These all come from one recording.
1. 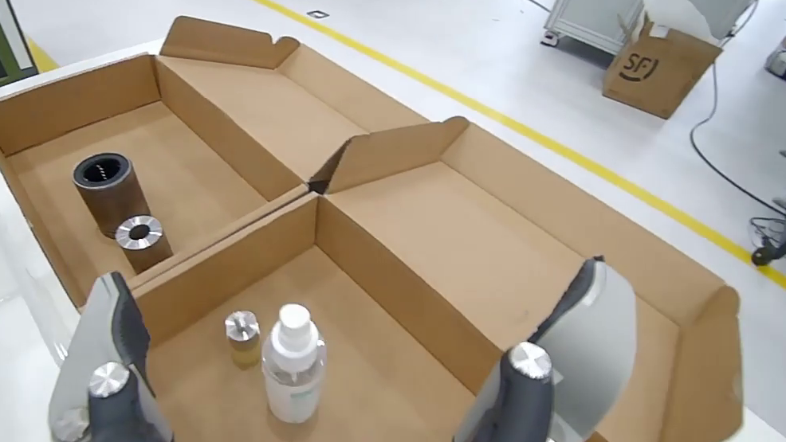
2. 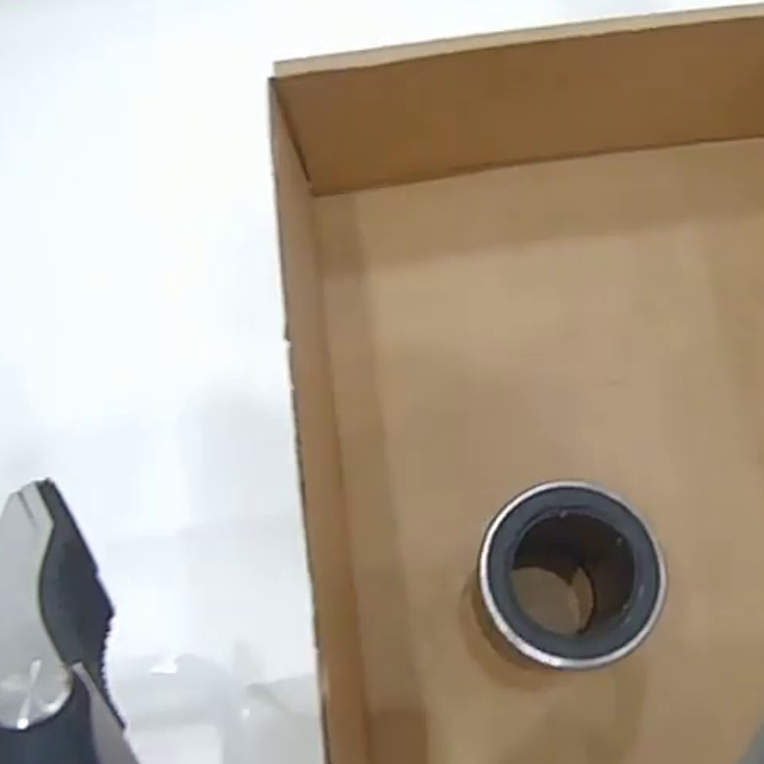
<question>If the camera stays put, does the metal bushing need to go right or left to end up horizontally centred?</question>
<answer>left</answer>
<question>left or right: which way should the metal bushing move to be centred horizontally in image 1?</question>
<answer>right</answer>
